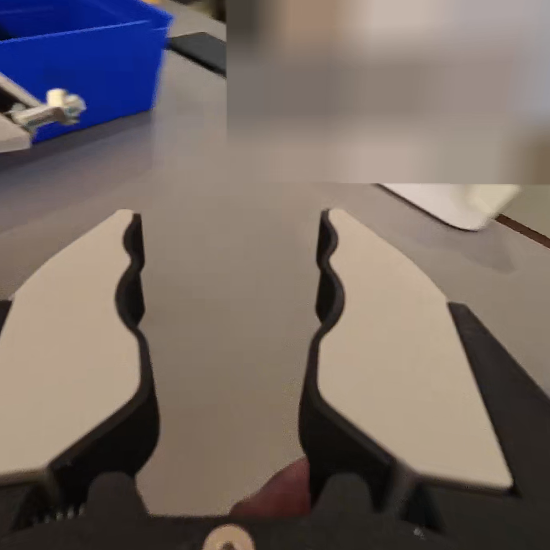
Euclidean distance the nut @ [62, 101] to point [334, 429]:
16.5 centimeters
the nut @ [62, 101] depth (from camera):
16.9 centimeters
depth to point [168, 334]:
29.2 centimeters
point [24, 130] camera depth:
17.2 centimeters
